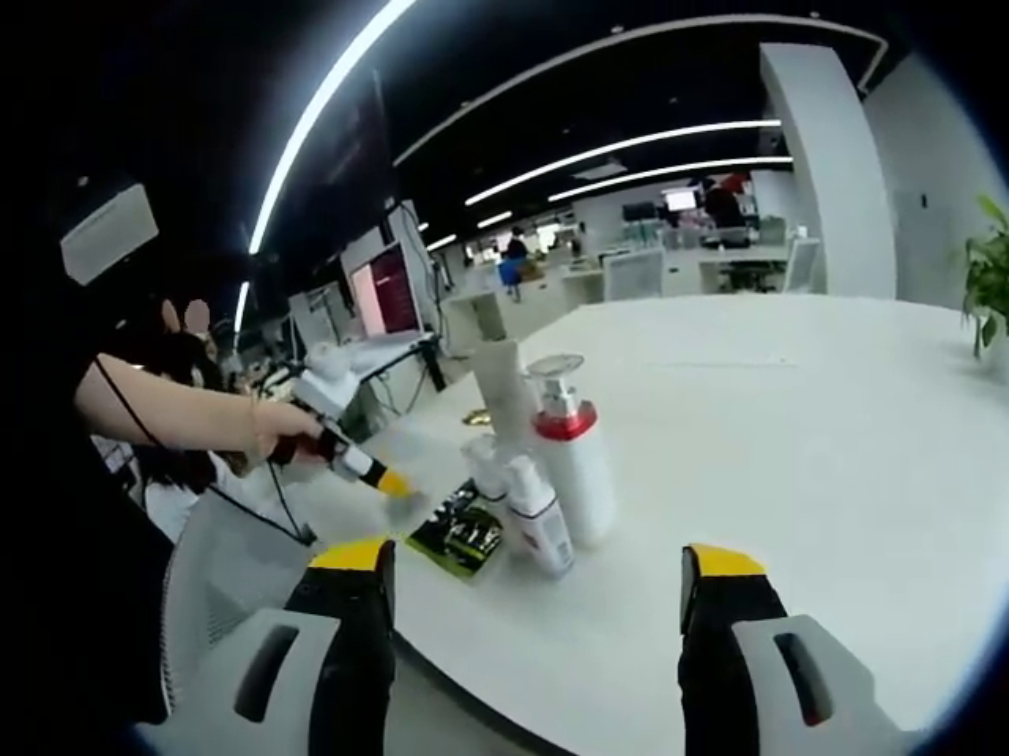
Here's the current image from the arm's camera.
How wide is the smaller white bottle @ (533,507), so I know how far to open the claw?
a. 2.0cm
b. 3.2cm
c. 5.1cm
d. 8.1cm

b

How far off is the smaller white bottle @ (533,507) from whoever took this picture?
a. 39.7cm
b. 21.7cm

b

